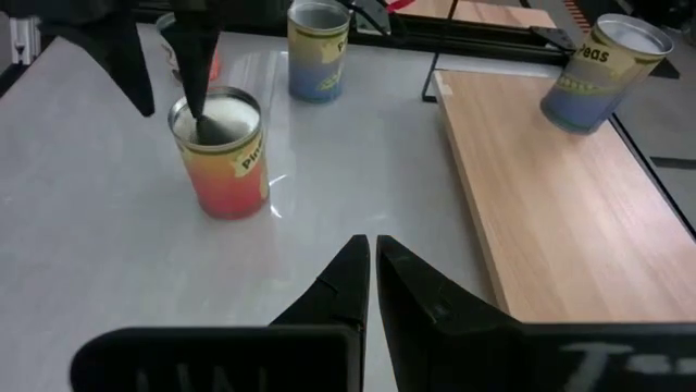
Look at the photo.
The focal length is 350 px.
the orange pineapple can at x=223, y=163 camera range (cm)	26.5
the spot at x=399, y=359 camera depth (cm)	8.1
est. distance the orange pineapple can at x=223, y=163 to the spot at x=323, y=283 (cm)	21.5
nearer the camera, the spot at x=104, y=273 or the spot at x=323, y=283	spot at x=323, y=283
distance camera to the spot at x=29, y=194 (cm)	32.1
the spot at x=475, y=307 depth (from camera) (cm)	6.5
